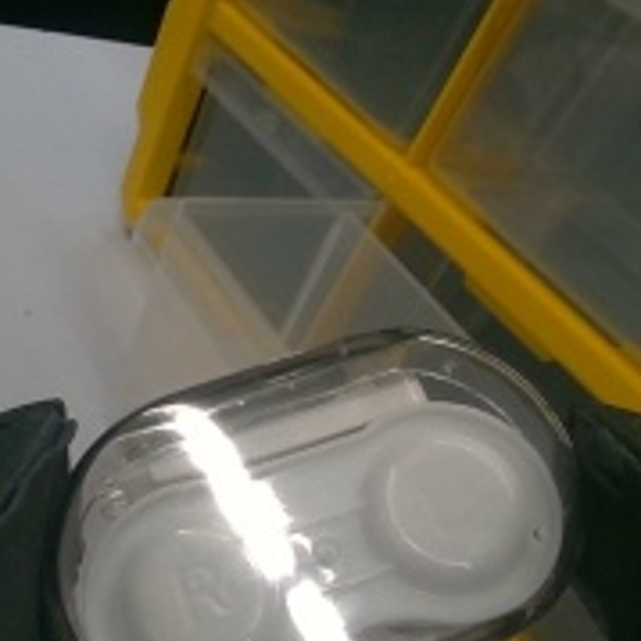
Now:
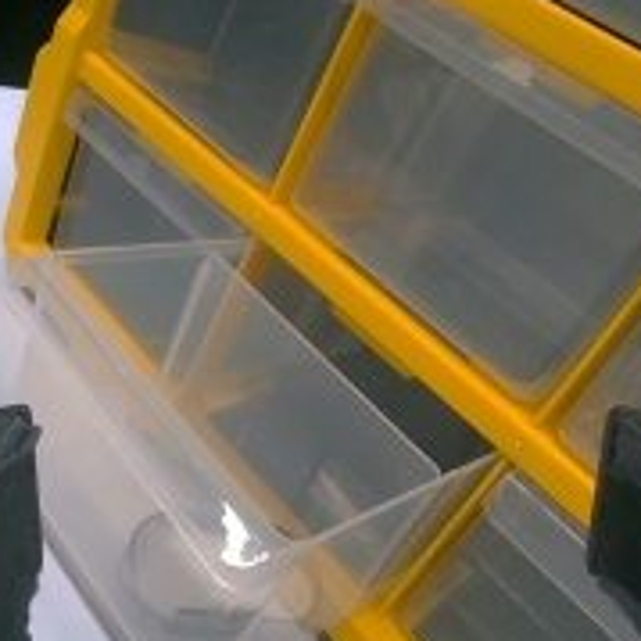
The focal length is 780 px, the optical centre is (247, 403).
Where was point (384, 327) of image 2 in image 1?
[524, 304]
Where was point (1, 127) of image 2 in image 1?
[125, 81]
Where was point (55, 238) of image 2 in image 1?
[173, 194]
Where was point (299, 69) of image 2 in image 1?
[449, 20]
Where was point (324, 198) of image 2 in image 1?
[466, 161]
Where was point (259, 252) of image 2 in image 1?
[390, 216]
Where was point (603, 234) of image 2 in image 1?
out of view
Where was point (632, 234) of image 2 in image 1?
out of view
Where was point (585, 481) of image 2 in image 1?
out of view
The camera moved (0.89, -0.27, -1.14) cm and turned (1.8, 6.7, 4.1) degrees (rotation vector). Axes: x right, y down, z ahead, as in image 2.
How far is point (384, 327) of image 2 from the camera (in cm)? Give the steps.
Same point in image 1: (524, 304)
Lens distortion: small
Without the rotation = (524, 304) rotated by (-1.8, -6.7, -4.1) degrees = (418, 316)
Parallax in x = 418 - 384 = 34 px
Pixels from centre = 418 - 247 = 171 px
Depth = (focal length · move right - pixels from centre · move ahead) / parallax = (780 · 0.89 - 171 · (-1.14)) / 34 = (694.2 - (-194.94)) / 34 = 889.14 / 34 = 26.2 cm
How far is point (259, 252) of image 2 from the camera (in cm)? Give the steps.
Same point in image 1: (390, 216)
Lens distortion: small
Without the rotation = (390, 216) rotated by (-1.8, -6.7, -4.1) degrees = (284, 238)
Parallax in x = 284 - 259 = 25 px
Pixels from centre = 284 - 247 = 37 px
Depth = (focal length · move right - pixels from centre · move ahead) / parallax = (780 · 0.89 - 37 · (-1.14)) / 25 = (694.2 - (-42.18)) / 25 = 736.38 / 25 = 29.5 cm
